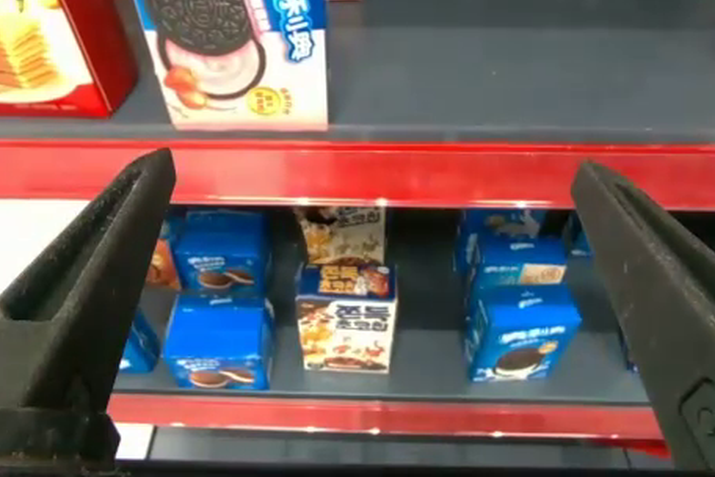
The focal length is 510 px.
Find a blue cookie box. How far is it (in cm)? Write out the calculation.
Location: (223, 243)
Endpoints: (174, 253), (268, 253)
Apparent span = 268 - 174 = 94 px
Real span ≈ 11.6 cm
Depth = focal length · real span / apparent span = 510 · 11.6 / 94 = 62.9 cm
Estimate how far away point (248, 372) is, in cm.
56.6
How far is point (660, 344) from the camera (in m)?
0.089
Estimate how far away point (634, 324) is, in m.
0.097
